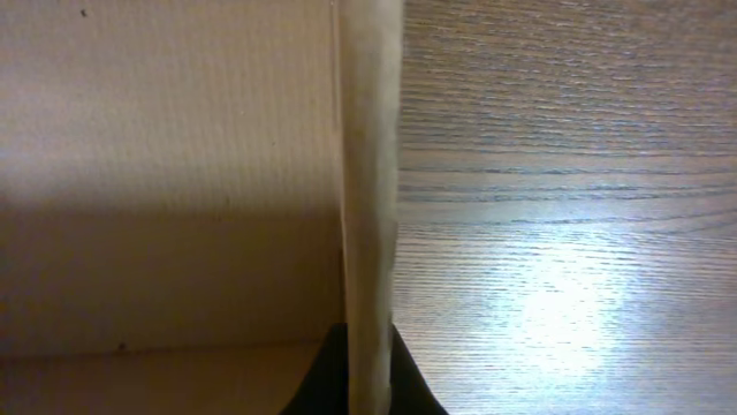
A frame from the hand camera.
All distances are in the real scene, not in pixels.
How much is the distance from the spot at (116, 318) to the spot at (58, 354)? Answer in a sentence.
distance from the spot at (116, 318) to the spot at (58, 354) is roughly 3cm
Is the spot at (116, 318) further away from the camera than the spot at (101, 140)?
yep
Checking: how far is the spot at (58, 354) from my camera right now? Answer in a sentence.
The camera depth at the spot at (58, 354) is 15cm.
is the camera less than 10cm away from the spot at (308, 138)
nope
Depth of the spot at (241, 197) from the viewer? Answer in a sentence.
The depth of the spot at (241, 197) is 14cm.
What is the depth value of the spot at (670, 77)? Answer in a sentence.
From where the picture was taken, the spot at (670, 77) is about 13cm away.
